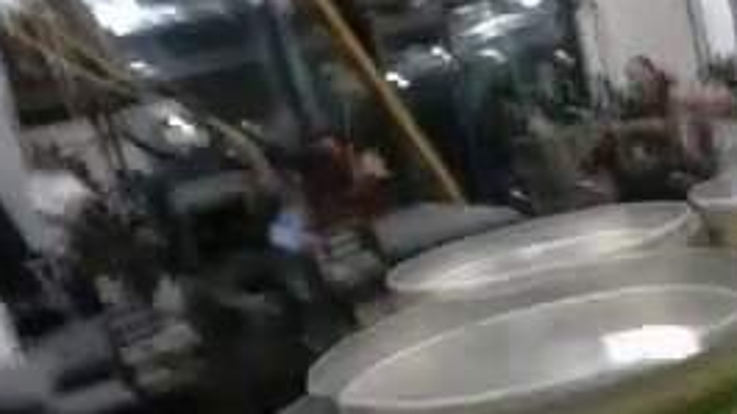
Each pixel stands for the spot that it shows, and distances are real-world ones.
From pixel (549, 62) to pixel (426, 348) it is 213.9 in.
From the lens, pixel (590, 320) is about 5.8 in away.
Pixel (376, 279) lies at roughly 24.7 in from the camera.
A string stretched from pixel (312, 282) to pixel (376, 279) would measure 2.2 in.
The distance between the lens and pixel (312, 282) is 23.3 in.
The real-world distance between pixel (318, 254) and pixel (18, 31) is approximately 189.6 in.
